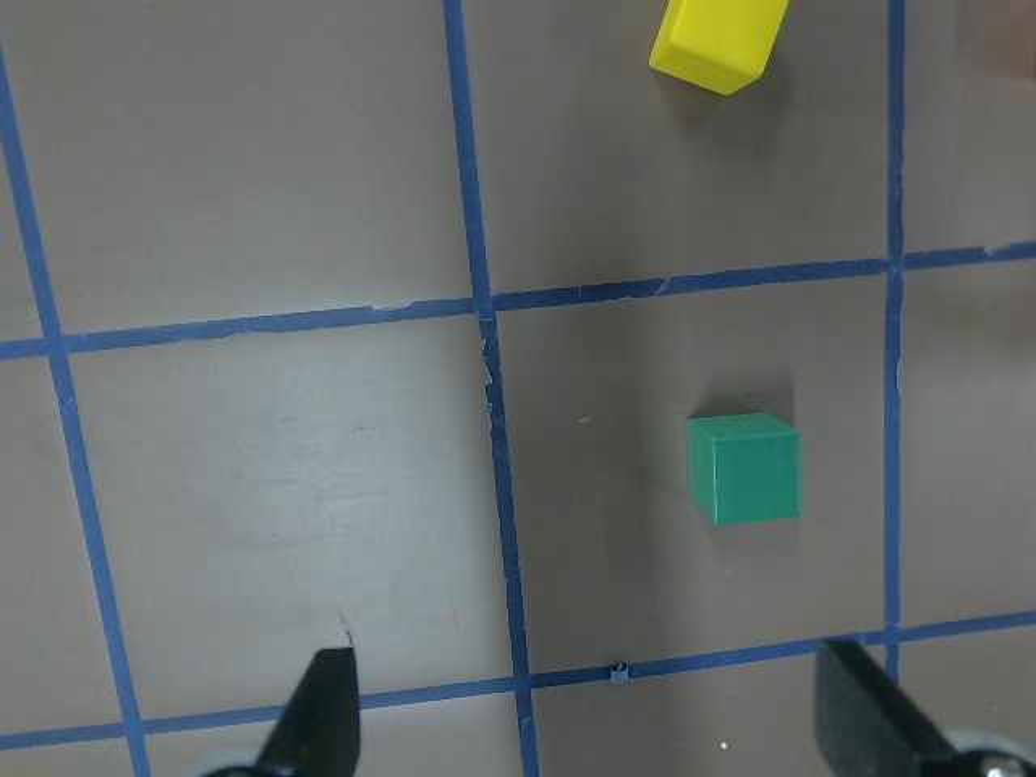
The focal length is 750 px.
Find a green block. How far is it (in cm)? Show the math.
Pixel: (742, 457)
Edge pixels: (690, 472), (800, 463)
Span in pixels = sqrt((800 - 690)^2 + (472 - 463)^2) = 110 px
Actual span ≈ 6.1 cm
Depth = focal length * actual span / span in pixels = 750 * 6.1 / 110 = 41.6 cm
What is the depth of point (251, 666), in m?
0.458
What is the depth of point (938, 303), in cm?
44.5
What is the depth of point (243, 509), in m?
0.438
